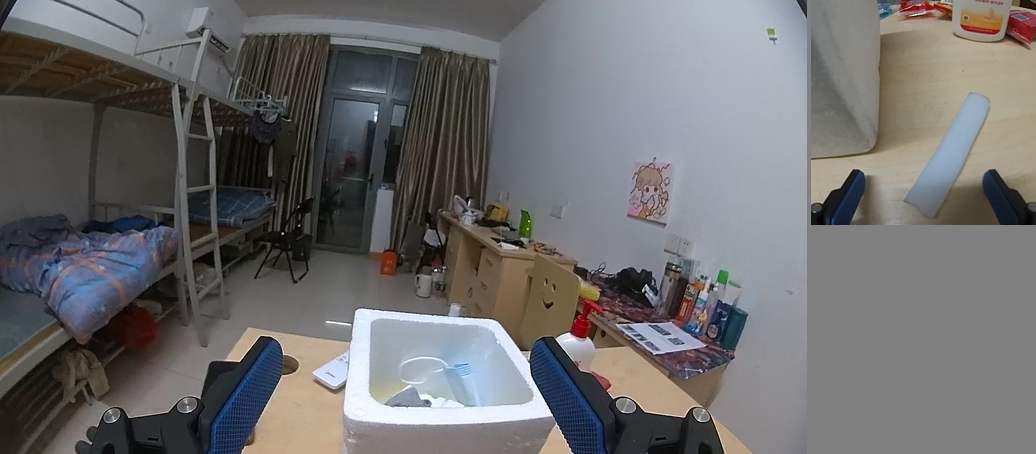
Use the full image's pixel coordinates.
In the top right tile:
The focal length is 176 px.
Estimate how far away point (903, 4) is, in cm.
28.6
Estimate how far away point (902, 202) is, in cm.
11.2
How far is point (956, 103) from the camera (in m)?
0.16
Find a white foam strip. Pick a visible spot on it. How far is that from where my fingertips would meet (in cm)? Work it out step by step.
Where the fingertips would meet: pixel (924, 173), depth ≈ 12.9 cm
White foam strip: pixel (947, 156), depth ≈ 12.3 cm
Ahead = object depth - fingertip depth = 12.3 - 12.9 = -0.6 cm
Right of the fingertips ≈ 1.7 cm
Down from the fingertips ≈ -1.4 cm
Distance = √(ahead² + right² + down²) = √((-0.6)² + 1.7² + (-1.4)²) = 2.3 cm
